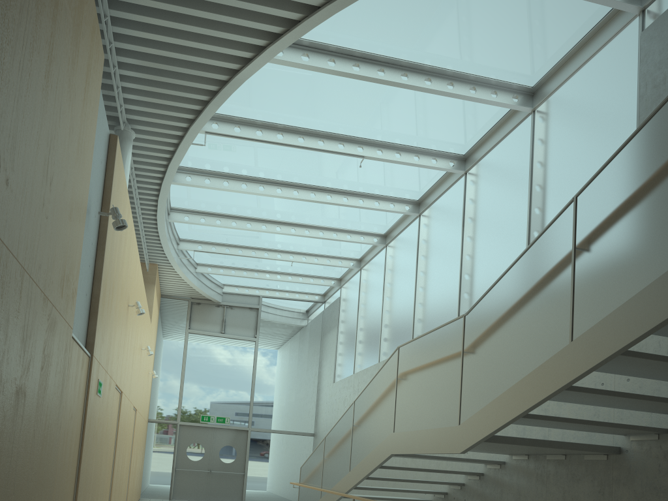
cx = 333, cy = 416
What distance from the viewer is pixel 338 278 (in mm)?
15123

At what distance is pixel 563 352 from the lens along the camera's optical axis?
361 cm

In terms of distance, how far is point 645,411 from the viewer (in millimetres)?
4553

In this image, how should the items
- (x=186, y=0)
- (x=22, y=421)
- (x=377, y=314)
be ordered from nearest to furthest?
(x=22, y=421) < (x=186, y=0) < (x=377, y=314)

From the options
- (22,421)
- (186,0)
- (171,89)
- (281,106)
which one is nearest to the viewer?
(22,421)

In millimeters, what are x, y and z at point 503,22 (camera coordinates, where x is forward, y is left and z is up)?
(5835, -1789, 4147)

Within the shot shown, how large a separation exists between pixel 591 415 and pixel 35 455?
486 cm

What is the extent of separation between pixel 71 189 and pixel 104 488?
4084 mm

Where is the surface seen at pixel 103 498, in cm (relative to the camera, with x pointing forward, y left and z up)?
(668, 278, -99)

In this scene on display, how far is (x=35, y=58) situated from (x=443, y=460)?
5514 millimetres

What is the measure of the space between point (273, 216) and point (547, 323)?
836cm

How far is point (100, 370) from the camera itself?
17.7 feet

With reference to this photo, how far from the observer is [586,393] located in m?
3.83

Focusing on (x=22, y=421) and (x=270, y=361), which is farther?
(x=270, y=361)

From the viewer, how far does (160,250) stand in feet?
38.6

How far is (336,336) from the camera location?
49.5 ft

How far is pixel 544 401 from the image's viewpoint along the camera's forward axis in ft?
12.5

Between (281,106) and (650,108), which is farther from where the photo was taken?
(281,106)

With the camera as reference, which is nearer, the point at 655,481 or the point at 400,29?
the point at 655,481

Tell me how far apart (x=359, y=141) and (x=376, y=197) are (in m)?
1.93

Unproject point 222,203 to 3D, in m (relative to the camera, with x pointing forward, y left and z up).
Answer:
(10.43, 2.11, 4.01)

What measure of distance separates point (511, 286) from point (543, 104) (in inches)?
158

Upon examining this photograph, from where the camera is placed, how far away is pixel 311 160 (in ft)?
28.7
